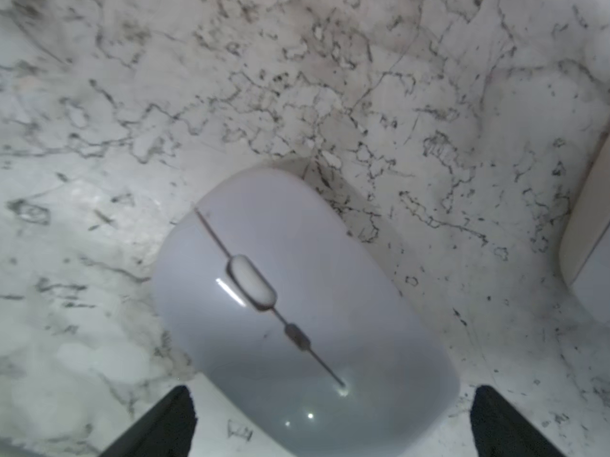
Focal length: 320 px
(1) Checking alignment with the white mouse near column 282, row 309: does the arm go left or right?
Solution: left
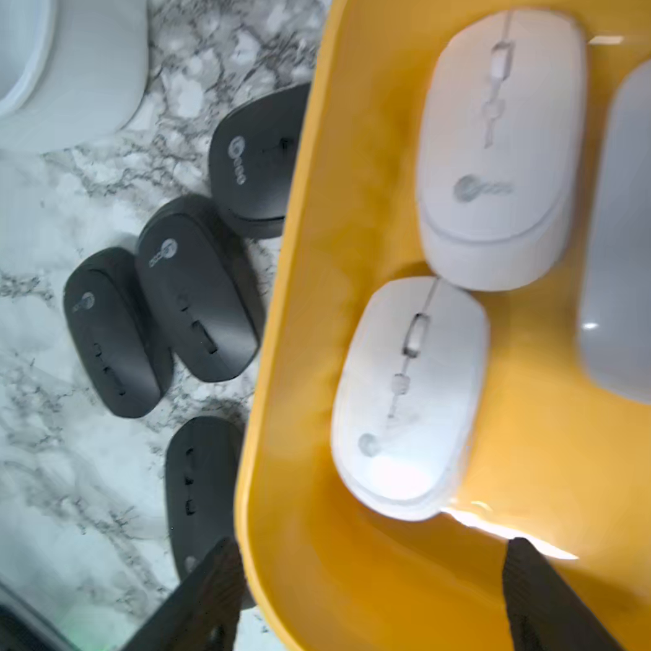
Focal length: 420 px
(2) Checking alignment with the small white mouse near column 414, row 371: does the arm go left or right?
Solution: right
